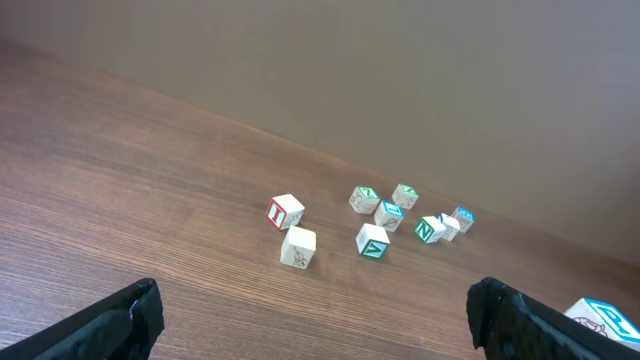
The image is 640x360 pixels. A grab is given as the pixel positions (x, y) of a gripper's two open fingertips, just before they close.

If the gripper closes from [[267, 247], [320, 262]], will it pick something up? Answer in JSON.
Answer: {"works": true}

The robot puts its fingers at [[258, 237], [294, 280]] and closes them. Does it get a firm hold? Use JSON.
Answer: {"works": false, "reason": "slips"}

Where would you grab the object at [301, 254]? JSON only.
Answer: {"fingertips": [[271, 246], [316, 259]]}

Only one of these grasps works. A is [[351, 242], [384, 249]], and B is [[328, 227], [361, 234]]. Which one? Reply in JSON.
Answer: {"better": "A", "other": "finger_hits_object"}

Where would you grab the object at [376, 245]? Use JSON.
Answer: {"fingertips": [[343, 244], [391, 248]]}

